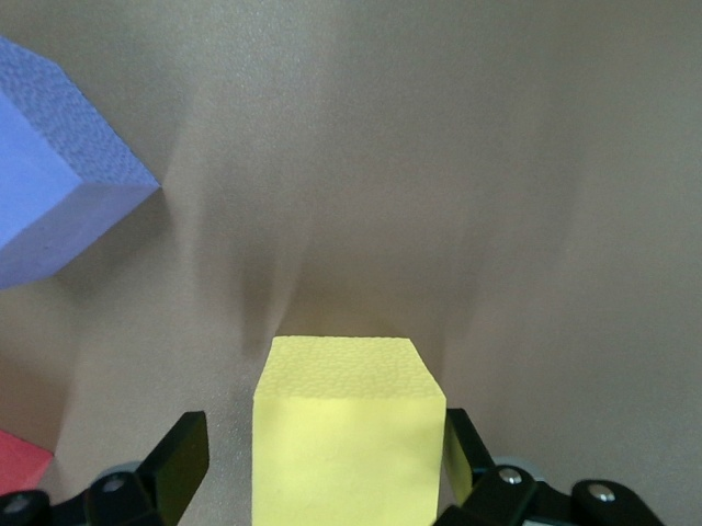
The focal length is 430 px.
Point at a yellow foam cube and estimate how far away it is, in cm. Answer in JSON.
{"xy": [349, 410], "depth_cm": 12.8}
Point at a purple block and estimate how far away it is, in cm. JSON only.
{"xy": [71, 180], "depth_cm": 11.4}
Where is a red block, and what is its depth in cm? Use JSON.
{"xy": [25, 460], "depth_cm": 17.8}
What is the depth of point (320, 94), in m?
0.172
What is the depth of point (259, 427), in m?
0.127
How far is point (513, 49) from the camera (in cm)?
17.4
